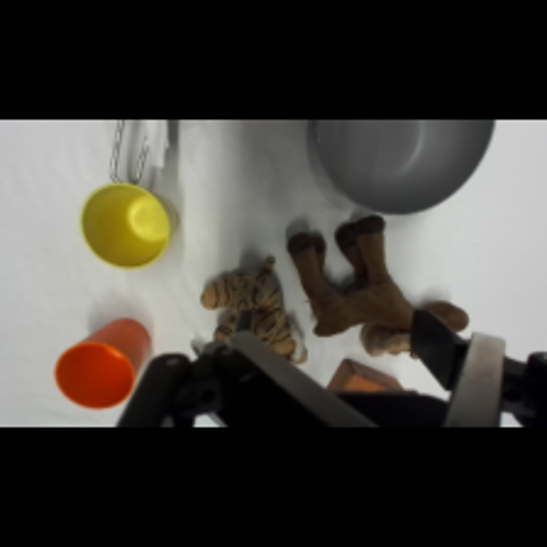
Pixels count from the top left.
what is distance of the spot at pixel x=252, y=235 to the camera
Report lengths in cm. 36.5 cm.
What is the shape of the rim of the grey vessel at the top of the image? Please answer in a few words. Round, partly cut off
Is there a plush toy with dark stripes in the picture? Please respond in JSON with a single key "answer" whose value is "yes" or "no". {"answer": "yes"}
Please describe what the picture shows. The picture shows a gripper above a white surface holding two plush toys, a yellow cup, an orange cup, a grey bowl and a few other items.
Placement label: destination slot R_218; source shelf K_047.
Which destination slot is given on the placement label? The destination slot given is R_218.
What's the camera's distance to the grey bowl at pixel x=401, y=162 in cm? 35.0 cm.
